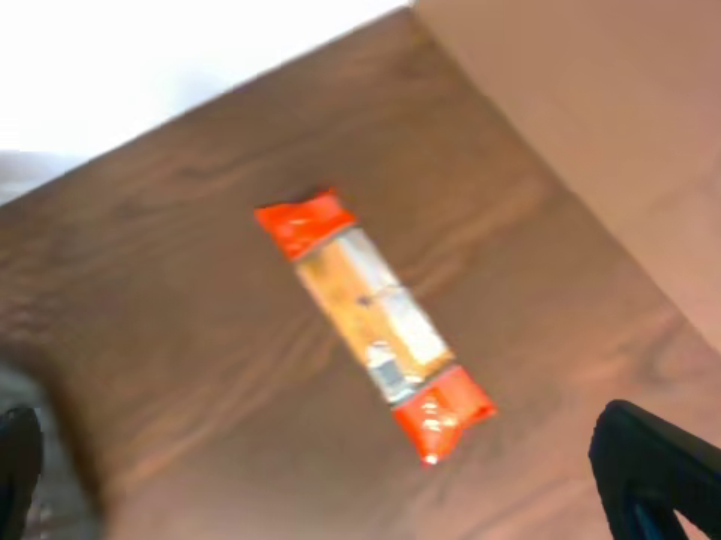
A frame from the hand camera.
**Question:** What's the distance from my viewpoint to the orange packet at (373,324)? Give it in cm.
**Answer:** 50.7

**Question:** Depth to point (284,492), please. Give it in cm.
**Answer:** 47.4

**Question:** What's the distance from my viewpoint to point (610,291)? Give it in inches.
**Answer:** 22.9

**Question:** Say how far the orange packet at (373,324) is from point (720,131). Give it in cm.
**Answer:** 35.1

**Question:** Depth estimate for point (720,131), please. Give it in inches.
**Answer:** 17.3

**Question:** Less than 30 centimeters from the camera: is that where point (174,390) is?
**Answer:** No.

